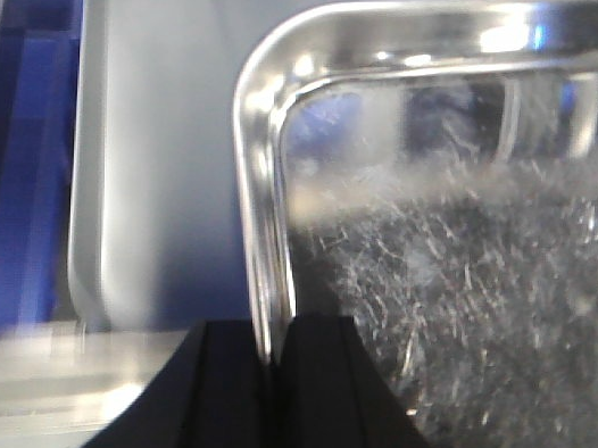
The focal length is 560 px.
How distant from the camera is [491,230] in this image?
0.573 ft

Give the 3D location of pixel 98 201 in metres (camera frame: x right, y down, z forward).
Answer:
(-0.086, -0.010, 0.237)

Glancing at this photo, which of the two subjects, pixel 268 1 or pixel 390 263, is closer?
pixel 390 263

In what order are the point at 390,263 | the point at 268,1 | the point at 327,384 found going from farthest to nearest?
the point at 268,1 > the point at 390,263 > the point at 327,384

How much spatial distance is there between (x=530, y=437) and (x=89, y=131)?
0.20 metres

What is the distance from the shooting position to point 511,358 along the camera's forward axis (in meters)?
0.16

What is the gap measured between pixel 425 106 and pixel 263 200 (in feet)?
0.22

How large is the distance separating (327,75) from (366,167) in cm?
3.4

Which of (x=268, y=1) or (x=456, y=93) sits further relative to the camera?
(x=268, y=1)

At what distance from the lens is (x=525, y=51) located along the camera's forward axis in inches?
7.62

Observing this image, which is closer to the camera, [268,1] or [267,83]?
[267,83]

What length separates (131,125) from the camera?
25.9cm

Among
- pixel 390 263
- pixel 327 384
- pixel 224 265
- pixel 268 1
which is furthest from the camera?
pixel 268 1

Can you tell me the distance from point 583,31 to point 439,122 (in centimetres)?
6.2

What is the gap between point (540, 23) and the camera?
0.19 metres

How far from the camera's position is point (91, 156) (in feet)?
0.80

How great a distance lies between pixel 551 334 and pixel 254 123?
105 millimetres

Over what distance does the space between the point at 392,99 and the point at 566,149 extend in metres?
0.06

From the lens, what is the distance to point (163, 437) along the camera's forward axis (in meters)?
0.07

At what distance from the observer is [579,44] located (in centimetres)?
19.7

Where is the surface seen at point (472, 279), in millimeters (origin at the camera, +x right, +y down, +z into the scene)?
(49, 15, 166)

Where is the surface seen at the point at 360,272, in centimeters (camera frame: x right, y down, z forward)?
(1.7, 1.3, 16.0)

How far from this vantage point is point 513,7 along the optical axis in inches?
7.26
